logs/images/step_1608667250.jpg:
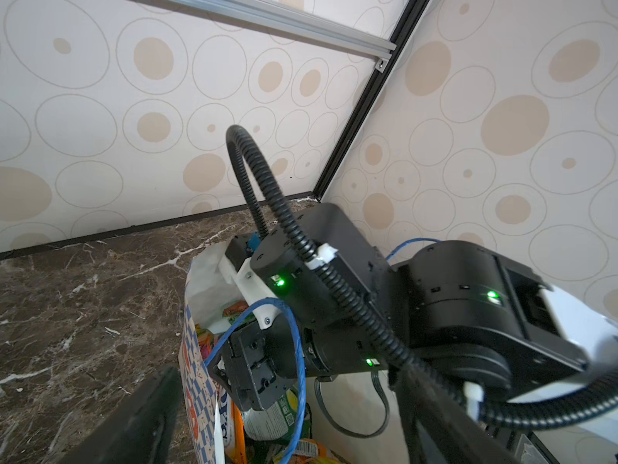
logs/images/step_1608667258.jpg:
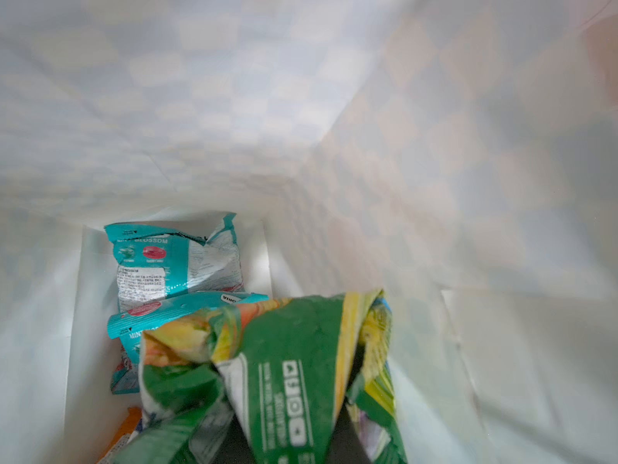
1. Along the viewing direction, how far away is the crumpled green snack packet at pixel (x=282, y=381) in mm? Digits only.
68
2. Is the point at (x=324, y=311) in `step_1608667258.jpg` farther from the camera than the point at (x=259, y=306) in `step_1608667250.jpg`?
No
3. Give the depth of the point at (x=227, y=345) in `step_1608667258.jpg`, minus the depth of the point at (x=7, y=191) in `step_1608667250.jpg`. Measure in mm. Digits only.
-305
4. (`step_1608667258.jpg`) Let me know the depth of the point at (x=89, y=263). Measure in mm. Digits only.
189
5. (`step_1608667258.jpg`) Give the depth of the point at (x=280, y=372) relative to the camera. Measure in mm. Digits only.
69
